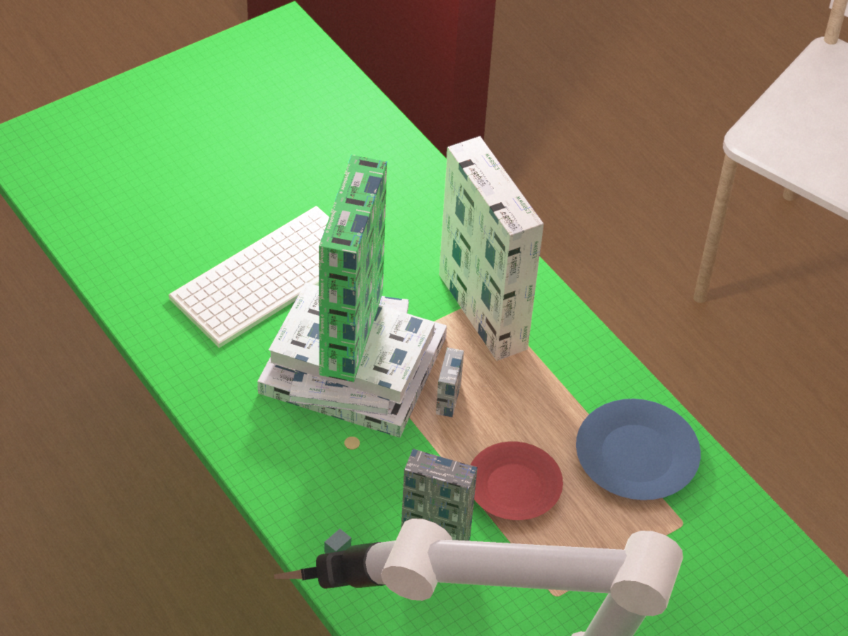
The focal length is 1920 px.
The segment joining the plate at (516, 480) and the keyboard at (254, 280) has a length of 2 ft.
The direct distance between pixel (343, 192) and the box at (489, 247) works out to 1 ft.
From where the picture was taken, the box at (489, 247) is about 9 ft away.
